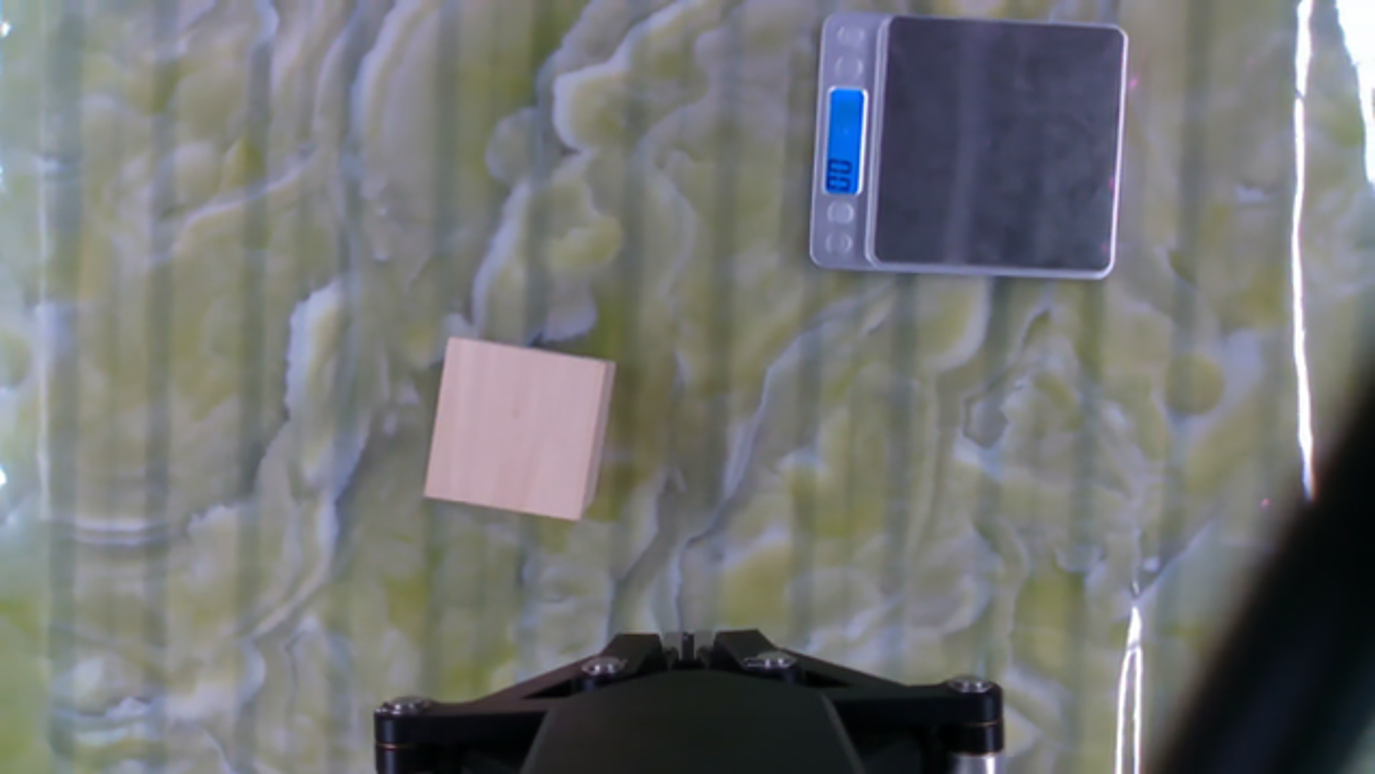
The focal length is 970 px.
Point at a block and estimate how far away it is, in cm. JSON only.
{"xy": [518, 428], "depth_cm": 36.2}
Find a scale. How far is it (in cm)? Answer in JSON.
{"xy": [970, 145], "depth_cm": 40.5}
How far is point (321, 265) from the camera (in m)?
0.418
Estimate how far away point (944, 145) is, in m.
0.405
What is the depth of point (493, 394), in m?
0.362
